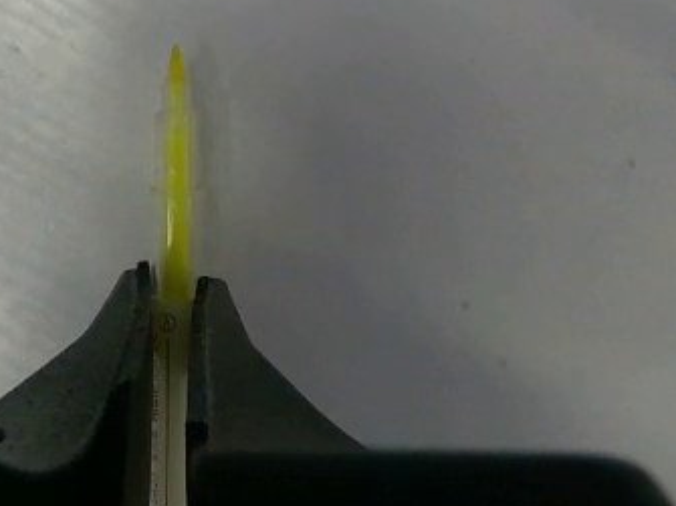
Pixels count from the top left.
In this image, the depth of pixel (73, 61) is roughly 14.3 centimetres.
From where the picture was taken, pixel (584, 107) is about 16.6 centimetres away.
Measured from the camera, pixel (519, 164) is 16.7 centimetres away.
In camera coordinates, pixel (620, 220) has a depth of 17.4 centimetres.
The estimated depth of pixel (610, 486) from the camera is 3.6 centimetres.
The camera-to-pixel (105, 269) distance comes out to 15.5 centimetres.
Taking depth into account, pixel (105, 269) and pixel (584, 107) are 10.2 centimetres apart.
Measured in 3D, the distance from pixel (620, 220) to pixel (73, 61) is 11.6 centimetres.
